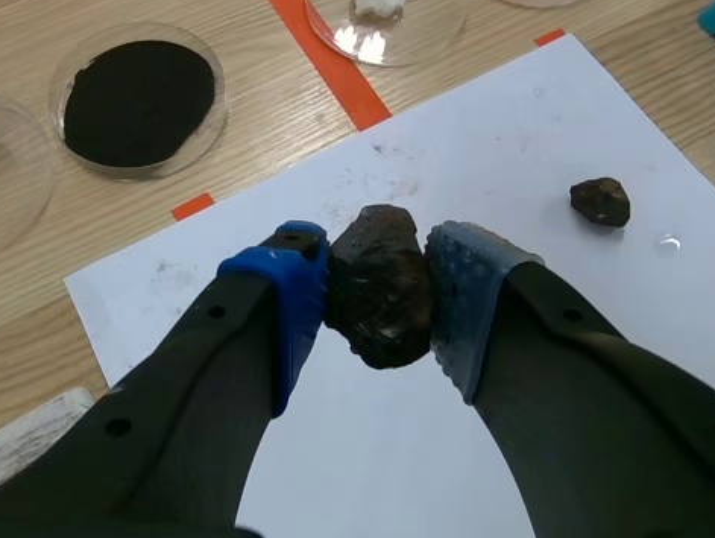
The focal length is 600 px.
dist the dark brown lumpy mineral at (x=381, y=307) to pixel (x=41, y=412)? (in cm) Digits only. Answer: 16.8
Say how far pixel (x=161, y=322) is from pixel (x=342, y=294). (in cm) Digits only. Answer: 14.6
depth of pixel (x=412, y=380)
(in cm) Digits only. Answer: 25.4
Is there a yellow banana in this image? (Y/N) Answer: N
